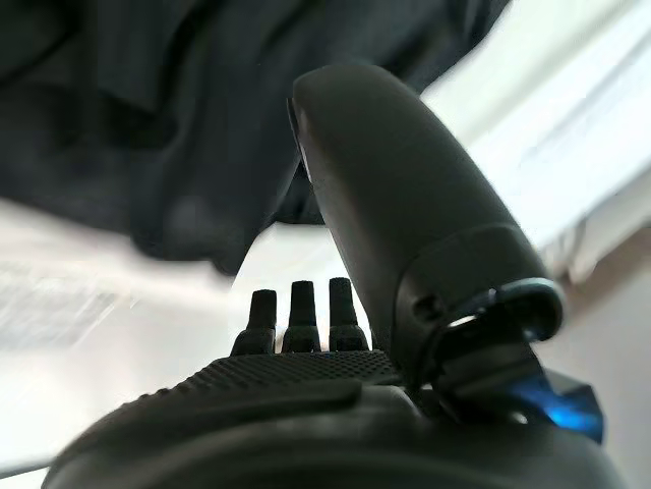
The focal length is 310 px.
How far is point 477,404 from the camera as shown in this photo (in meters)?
0.049

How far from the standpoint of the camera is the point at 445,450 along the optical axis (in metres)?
0.044

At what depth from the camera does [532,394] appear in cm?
4.9

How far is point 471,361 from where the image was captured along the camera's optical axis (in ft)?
0.167

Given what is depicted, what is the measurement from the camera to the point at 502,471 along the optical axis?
42 millimetres

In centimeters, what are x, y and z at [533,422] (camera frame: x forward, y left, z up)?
(4.9, -3.3, -2.9)

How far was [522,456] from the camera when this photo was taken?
44 millimetres

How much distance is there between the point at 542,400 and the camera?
1.92 inches

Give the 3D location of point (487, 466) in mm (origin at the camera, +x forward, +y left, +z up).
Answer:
(42, -22, -30)

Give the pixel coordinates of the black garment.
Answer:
[154,122]

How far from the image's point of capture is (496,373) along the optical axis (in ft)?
0.162
